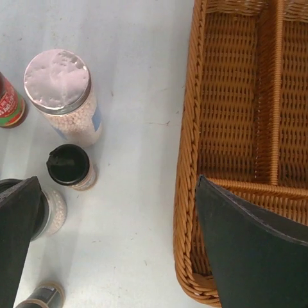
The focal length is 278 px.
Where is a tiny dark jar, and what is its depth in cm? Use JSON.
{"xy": [69, 165], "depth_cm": 26.5}
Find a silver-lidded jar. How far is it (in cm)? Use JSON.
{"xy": [63, 86], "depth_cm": 23.4}
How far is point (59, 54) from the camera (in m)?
0.240
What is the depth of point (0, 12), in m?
0.418
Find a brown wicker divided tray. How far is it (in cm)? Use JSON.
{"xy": [191, 129], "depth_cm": 31.5}
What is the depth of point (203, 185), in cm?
13.7
